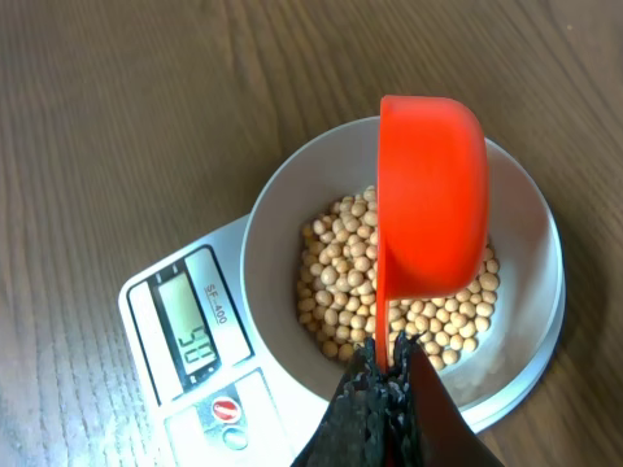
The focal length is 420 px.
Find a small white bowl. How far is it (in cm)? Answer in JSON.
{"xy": [330, 169], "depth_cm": 19.0}
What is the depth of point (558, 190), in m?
0.25
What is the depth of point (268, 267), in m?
0.17
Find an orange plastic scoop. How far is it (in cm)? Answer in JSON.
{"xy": [430, 147], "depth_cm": 10.1}
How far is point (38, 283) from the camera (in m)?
0.25
